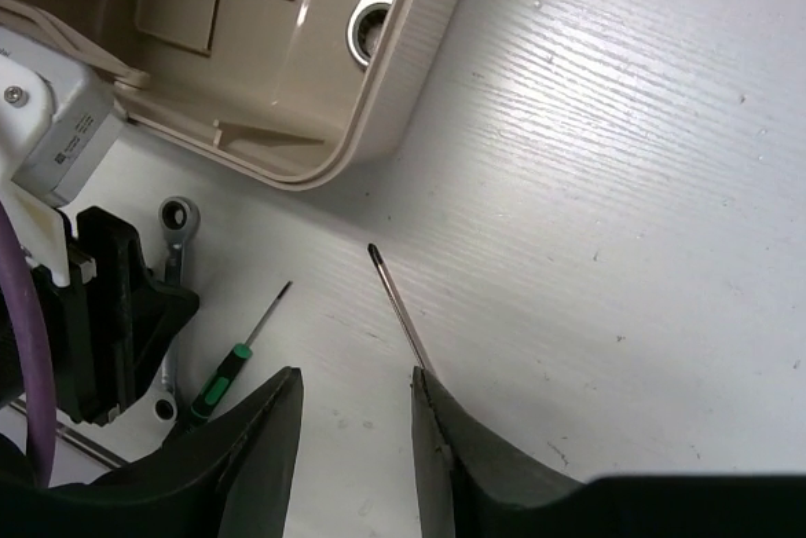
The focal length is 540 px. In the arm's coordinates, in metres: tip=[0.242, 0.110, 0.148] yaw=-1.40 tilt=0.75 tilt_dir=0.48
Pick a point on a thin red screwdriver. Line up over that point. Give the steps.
Thin red screwdriver: pixel (400, 311)
Going straight down, the gripper lands at: (440, 307)
Gap right in the image ≈ -0.020 m
Gap up in the image ≈ -0.004 m
Image right, in the arm's axes = (cos(yaw), sin(yaw)) = (cos(-1.40), sin(-1.40)) = (0.170, -0.985)
Image up, in the arm's axes = (-sin(yaw), cos(yaw)) = (0.985, 0.170)
Move = gap right * image right + gap up * image up = -0.020 * (0.170, -0.985) + (-0.004) * (0.985, 0.170) = (-0.007, 0.019) m
Target = tip + move = (0.242, 0.110) + (-0.007, 0.019) = (0.235, 0.129) m
Distance to move = sqrt((-0.007)^2 + 0.019^2) = 0.02025 m
Already lined up (within 0.02 m)? 0.02025 >= 0.02, so no
